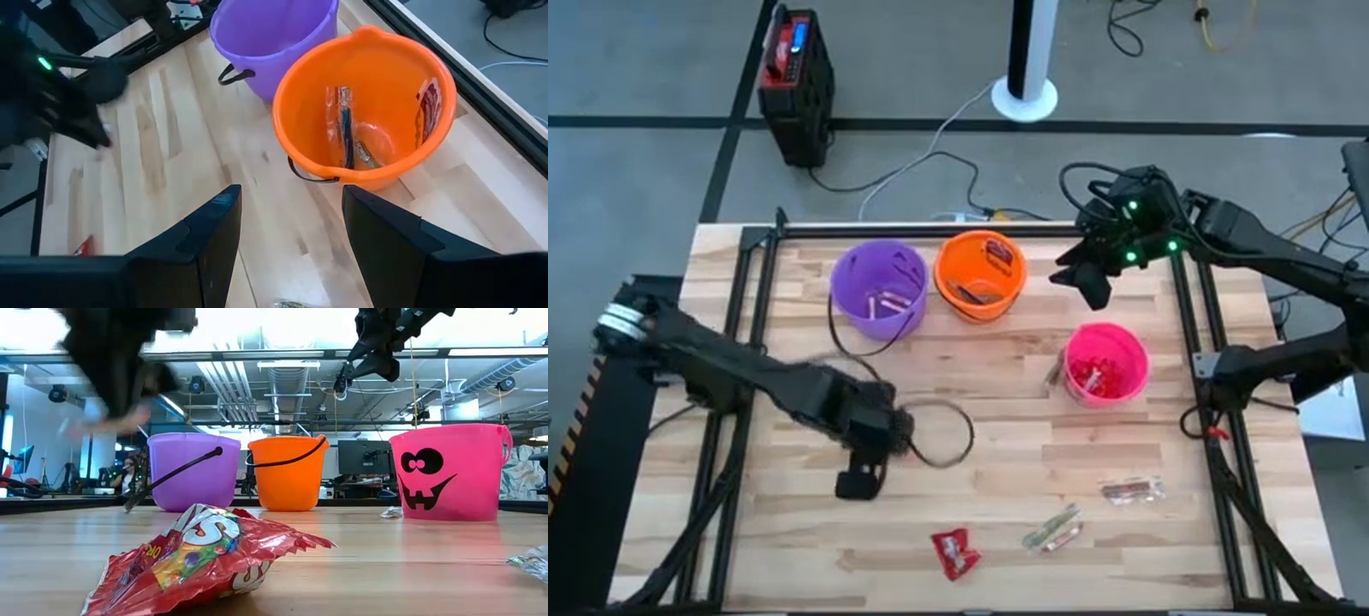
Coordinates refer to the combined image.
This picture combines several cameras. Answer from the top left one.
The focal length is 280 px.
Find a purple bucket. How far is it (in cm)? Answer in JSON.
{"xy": [269, 35], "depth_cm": 47.4}
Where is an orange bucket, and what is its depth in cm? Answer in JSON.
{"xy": [364, 102], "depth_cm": 35.7}
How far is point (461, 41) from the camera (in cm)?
133.3
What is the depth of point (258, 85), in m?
0.393
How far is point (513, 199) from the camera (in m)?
0.301
